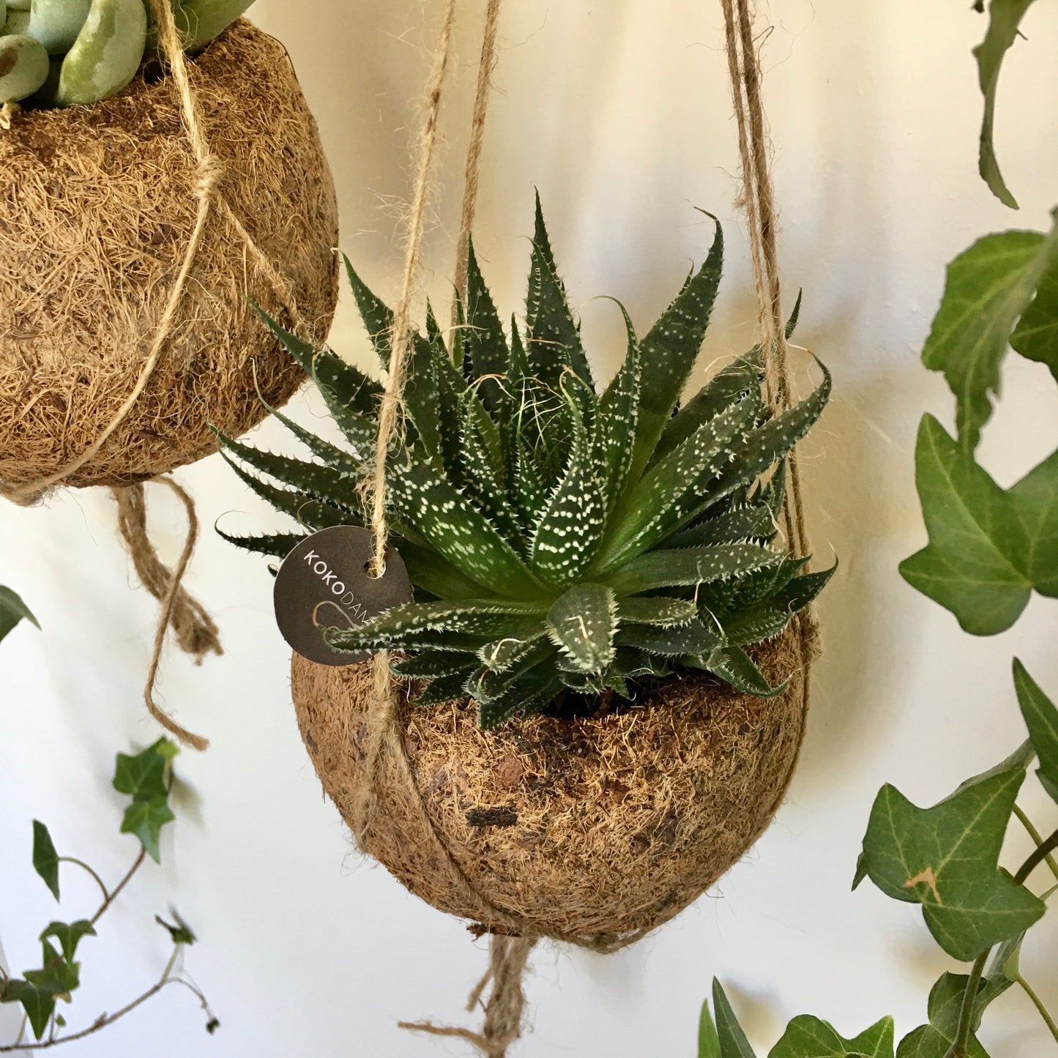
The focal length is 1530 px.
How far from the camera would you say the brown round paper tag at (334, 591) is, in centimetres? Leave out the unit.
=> 35.9
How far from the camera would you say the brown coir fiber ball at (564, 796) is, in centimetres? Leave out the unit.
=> 36.4
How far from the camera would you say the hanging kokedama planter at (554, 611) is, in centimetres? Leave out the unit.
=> 34.6
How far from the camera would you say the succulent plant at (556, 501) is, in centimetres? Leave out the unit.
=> 34.1
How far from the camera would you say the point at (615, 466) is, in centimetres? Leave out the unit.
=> 36.1
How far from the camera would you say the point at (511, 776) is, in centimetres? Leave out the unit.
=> 36.6
